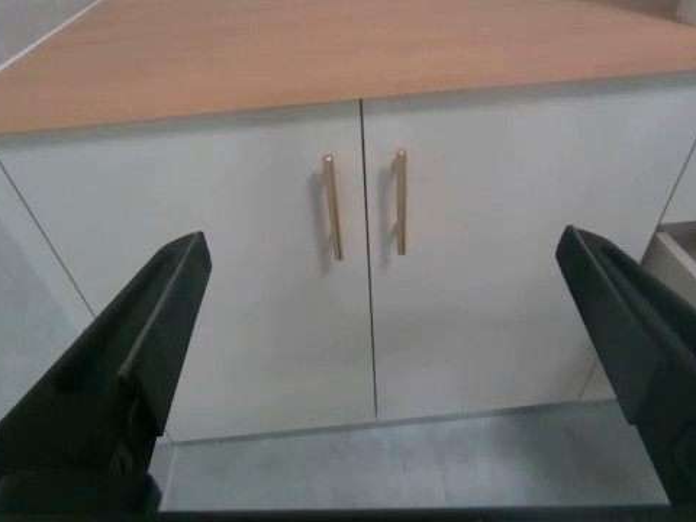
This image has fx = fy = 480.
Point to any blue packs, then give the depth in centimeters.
no blue packs in this image
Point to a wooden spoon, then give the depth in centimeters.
no wooden spoon in view
Which is nearer to the camera, would you say: the cabinet doors at <498, 276> or the spot at <605, 144>?
spot at <605, 144>
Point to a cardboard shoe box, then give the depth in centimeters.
not in view
